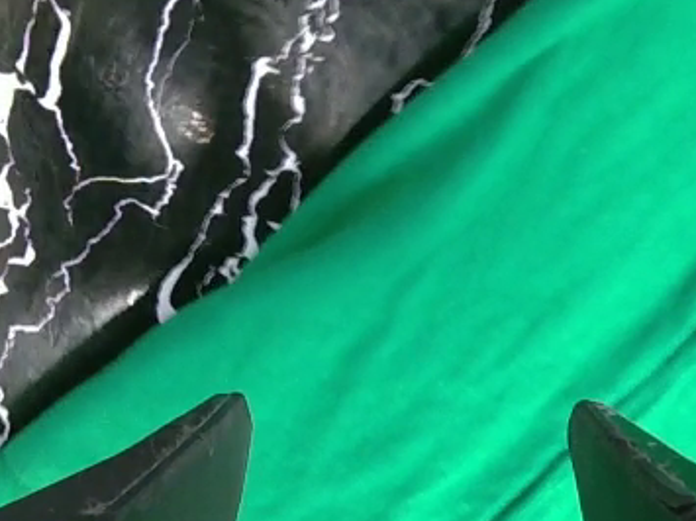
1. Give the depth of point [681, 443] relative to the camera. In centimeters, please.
About 25.4 centimeters.
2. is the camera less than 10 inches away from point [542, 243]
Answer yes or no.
yes
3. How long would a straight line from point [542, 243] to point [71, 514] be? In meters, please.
Looks like 0.148 meters.
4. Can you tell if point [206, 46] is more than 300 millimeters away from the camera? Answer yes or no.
no
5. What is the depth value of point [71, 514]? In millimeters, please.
It's 88 millimeters away.
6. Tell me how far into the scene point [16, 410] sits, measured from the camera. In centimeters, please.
The camera is 17.7 centimeters from point [16, 410].
